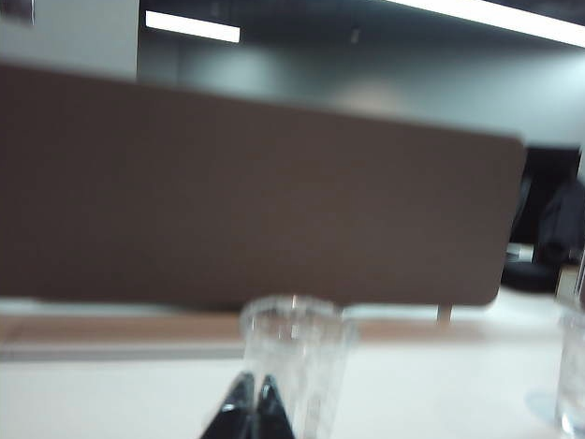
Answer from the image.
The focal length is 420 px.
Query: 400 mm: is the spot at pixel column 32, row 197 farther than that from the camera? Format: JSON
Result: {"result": true}
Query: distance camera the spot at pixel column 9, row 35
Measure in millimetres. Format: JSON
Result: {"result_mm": 1333}
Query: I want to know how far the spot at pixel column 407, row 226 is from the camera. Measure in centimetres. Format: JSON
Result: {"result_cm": 74.4}
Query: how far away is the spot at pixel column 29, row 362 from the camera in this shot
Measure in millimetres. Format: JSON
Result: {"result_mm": 536}
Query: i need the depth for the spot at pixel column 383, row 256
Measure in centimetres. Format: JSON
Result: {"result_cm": 74.8}
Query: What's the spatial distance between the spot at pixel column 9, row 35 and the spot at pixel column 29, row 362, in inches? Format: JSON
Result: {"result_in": 48.3}
